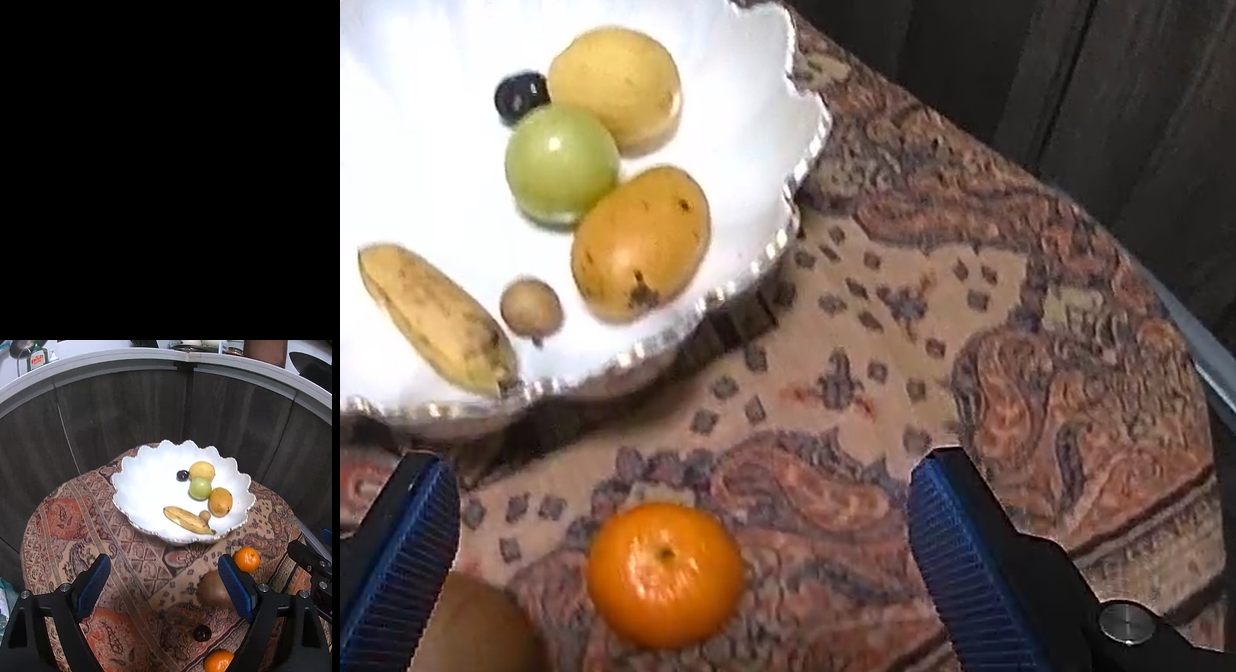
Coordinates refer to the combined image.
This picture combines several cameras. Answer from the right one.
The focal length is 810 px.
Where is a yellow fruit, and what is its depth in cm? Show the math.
Location: (615, 87)
Endpoints: (569, 44), (677, 125)
Apparent span = √((677 − 569)² + (125 − 44)²) = 135 px
True span ≈ 6.0 cm
Depth = focal length × true span / apparent span = 810 × 6.0 / 135 = 36.0 cm
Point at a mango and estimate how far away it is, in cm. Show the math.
Location: (640, 244)
Endpoints: (573, 279), (709, 212)
Apparent span = √((709 − 573)² + (279 − 212)²) = 152 px
True span ≈ 5.7 cm
Depth = focal length × true span / apparent span = 810 × 5.7 / 152 = 30.4 cm
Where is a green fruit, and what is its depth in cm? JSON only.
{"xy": [558, 163], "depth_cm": 32.3}
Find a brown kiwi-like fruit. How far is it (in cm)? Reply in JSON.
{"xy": [474, 668], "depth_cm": 19.8}
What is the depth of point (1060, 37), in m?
0.37
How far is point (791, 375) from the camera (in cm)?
30.4
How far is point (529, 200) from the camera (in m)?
0.33
